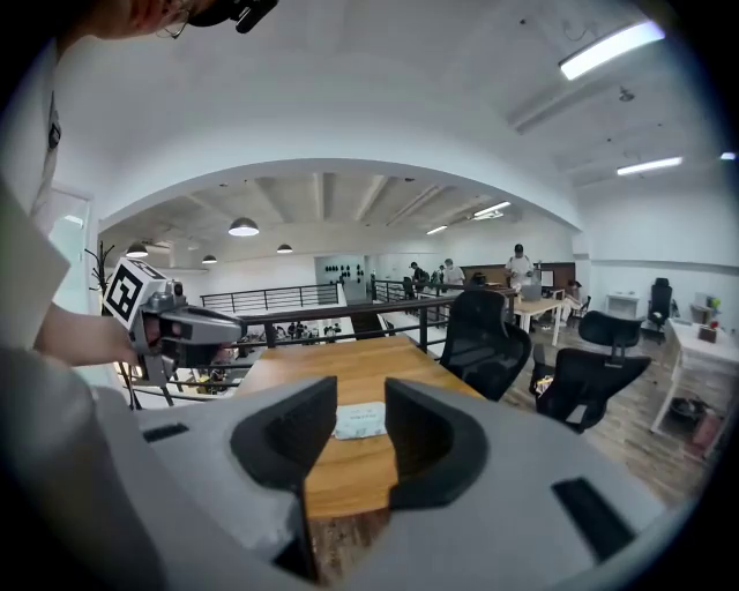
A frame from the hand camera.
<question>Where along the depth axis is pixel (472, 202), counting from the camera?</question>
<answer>4623 millimeters.</answer>
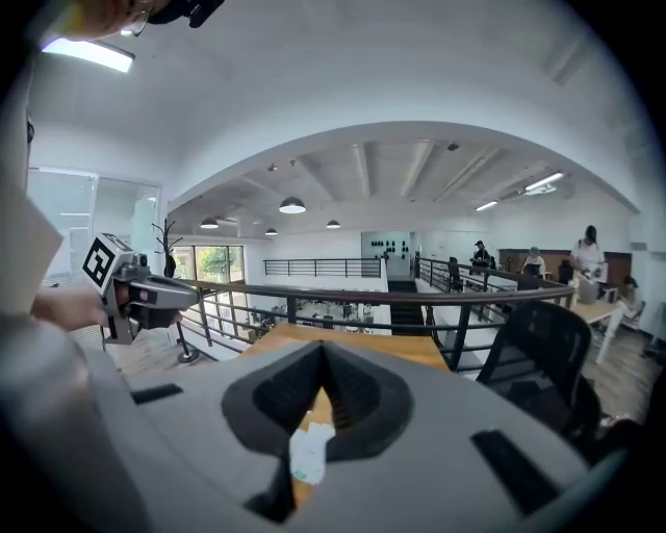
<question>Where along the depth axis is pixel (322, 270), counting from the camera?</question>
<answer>6895 millimeters.</answer>
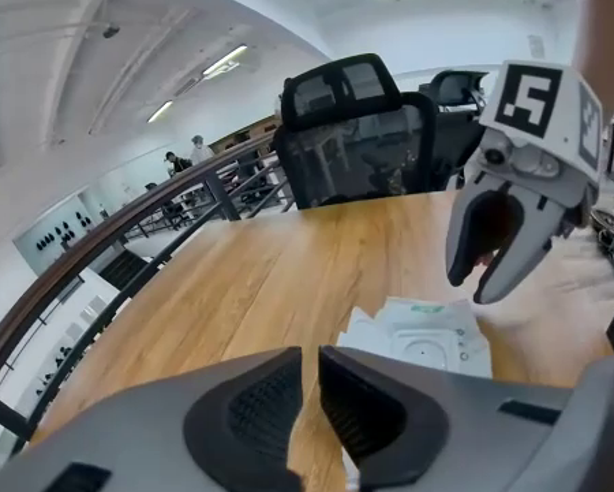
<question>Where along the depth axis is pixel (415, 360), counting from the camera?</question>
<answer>165 millimeters.</answer>
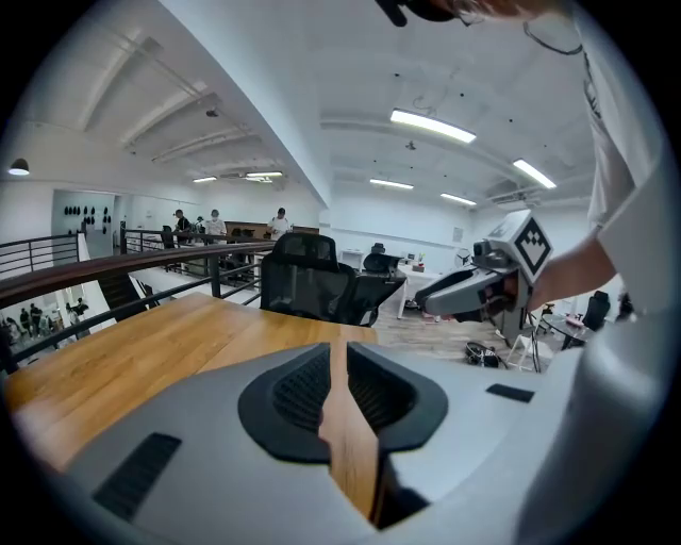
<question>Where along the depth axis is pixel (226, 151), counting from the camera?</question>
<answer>3582 millimeters.</answer>
